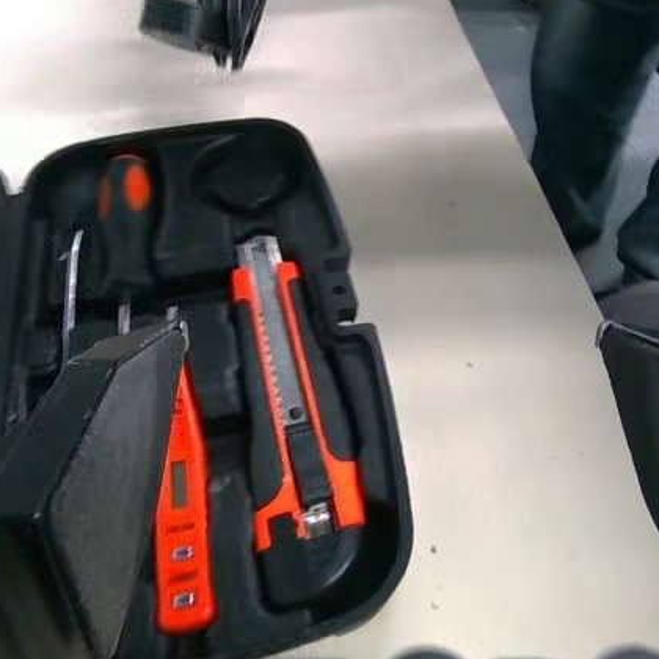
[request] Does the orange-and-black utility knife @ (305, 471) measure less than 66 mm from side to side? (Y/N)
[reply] Y
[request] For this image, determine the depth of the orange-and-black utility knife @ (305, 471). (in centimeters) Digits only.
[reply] 21.4
